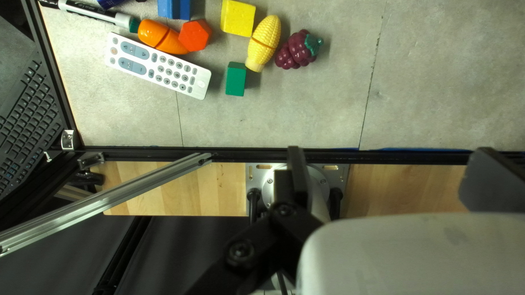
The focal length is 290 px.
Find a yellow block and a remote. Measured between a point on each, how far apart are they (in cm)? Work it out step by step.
Yellow block: pixel (238, 12), depth ≈ 38.2 cm
Remote: pixel (141, 61), depth ≈ 41.8 cm
Gap across the image ≈ 15.1 cm
Depth gap = 41.8 − 38.2 = 3.6 cm
Straight-line distance = √(gap across the image² + depth gap²) = √(15.1² + 3.6²) = 15.5 cm
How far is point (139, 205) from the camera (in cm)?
57.3
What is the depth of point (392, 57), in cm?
43.8
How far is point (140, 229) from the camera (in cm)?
109.4
